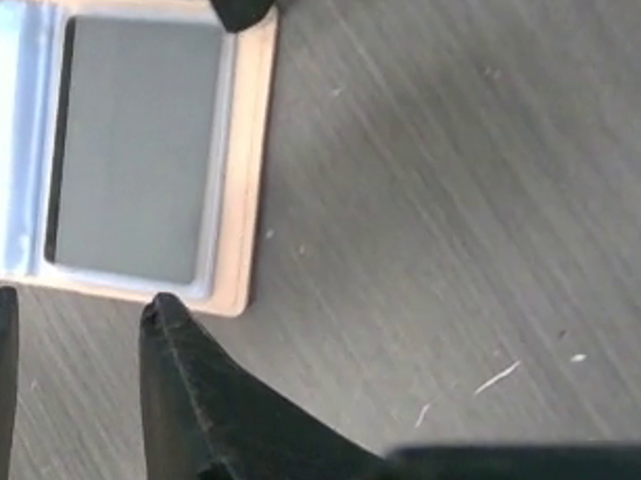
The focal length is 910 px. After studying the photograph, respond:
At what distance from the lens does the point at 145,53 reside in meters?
0.294

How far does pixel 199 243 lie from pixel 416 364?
81 millimetres

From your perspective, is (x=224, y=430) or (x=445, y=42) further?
(x=445, y=42)

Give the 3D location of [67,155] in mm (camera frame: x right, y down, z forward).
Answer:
(-85, -29, 298)

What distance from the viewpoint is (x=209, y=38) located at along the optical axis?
0.963 ft

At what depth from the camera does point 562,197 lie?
1.005 feet

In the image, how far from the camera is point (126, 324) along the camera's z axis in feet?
1.030

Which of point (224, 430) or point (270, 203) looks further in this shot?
point (270, 203)

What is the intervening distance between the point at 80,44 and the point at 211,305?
0.323 ft

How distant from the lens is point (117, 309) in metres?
0.313

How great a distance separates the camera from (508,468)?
0.037 meters

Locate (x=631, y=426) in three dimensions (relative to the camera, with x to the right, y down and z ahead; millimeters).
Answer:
(93, 58, 316)

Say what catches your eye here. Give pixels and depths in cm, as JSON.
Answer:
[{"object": "dark grey rectangle", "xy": [136, 138], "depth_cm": 29.7}]

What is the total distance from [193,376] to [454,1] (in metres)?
0.222

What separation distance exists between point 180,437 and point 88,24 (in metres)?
0.233

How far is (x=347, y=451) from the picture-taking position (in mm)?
87

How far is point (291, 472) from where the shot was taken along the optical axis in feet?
0.255
